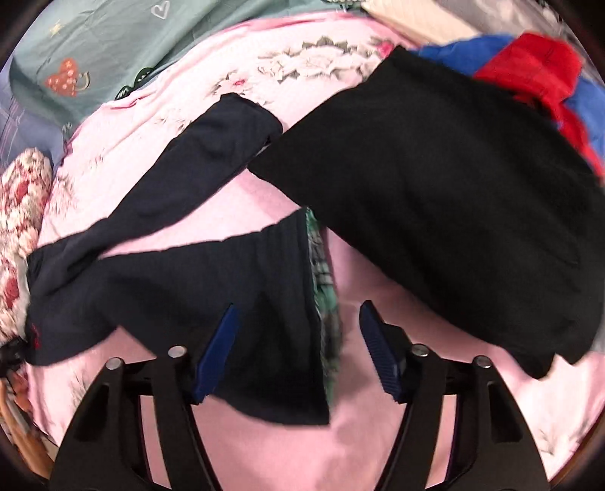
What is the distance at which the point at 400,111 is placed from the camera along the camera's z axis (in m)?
0.158

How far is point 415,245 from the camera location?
0.113 m

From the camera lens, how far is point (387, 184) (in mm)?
131

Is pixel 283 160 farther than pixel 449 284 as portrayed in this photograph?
Yes

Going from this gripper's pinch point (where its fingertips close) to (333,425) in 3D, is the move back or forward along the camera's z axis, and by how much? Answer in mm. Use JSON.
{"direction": "back", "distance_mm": 24}

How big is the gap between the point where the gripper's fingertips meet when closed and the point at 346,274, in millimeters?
37

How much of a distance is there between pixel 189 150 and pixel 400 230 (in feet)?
0.708

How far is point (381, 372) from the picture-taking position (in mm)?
78

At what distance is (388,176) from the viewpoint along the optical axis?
5.26 inches

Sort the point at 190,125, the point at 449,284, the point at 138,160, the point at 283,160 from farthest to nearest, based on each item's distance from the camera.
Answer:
the point at 138,160, the point at 190,125, the point at 283,160, the point at 449,284

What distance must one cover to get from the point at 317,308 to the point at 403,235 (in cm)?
6.1

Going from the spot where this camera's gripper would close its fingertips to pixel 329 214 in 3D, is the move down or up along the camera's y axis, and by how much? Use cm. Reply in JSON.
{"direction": "up", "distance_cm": 5.6}

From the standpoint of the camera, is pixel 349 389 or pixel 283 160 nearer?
pixel 349 389

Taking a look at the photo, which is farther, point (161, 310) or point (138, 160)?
point (138, 160)

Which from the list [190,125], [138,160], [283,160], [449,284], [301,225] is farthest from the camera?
[138,160]

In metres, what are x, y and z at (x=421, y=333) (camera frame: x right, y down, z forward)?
(0.072, 0.052, 0.118)

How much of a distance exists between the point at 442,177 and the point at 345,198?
6.7cm

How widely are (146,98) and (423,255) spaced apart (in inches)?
21.31

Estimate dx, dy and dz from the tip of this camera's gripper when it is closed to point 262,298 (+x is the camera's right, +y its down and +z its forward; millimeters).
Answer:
(-24, -5, 9)

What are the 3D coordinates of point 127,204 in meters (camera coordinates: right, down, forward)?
(-0.188, -0.046, 0.201)

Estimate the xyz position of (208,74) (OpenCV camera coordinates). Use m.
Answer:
(-0.163, -0.305, 0.307)

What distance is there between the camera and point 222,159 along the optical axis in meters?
0.203

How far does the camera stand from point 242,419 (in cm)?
11.4

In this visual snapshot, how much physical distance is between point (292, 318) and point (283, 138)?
15.0cm

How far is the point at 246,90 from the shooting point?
26.5cm

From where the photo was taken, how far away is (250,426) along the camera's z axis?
4.38 inches

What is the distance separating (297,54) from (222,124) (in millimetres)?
210
